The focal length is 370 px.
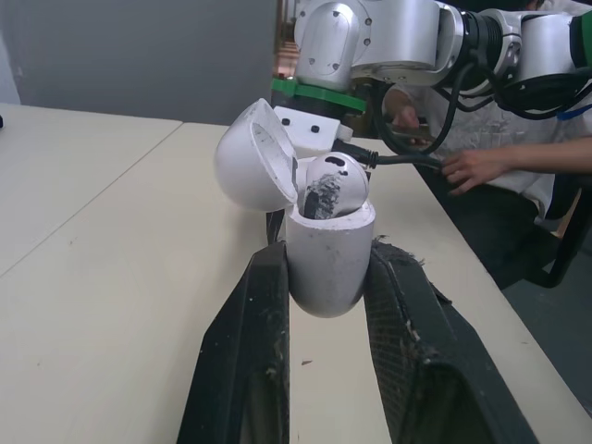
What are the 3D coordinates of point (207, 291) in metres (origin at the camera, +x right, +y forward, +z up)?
(-0.066, 0.271, -0.051)

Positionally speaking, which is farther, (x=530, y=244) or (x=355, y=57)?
(x=530, y=244)

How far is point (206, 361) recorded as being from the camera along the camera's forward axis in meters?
0.061

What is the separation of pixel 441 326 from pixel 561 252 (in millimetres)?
1084

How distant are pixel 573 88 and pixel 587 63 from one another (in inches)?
0.77

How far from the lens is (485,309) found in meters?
0.285

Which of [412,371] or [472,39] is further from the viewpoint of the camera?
[472,39]

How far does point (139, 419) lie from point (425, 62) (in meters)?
0.284

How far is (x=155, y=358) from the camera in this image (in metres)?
0.218

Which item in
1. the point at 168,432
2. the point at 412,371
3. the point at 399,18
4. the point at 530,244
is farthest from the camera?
the point at 530,244

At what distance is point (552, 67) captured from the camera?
28.0 centimetres

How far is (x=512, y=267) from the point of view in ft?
2.938

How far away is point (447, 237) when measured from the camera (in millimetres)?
377

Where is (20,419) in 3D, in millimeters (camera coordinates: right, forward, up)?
(-138, 181, -99)

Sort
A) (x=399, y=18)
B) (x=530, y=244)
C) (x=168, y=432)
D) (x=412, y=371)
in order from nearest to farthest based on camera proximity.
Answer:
1. (x=412, y=371)
2. (x=168, y=432)
3. (x=399, y=18)
4. (x=530, y=244)

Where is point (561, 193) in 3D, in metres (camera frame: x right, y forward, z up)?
(0.713, 0.962, 0.079)

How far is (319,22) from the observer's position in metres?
0.249

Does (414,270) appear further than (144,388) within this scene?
No

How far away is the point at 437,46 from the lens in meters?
0.269

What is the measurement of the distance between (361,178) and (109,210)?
346 mm

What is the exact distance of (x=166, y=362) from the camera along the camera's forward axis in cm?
21.6

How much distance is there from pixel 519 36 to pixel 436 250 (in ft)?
0.631

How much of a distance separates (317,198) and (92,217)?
0.337m
